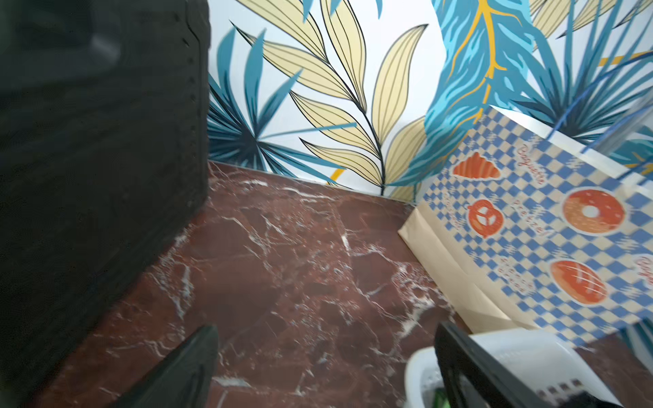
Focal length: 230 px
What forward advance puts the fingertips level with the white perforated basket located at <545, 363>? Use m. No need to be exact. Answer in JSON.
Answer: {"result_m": 0.11}
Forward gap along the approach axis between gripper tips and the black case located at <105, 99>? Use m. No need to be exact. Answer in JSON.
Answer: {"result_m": 0.11}
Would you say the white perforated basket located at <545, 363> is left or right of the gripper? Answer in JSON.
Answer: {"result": "right"}
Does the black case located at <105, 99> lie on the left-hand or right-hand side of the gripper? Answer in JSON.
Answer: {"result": "left"}
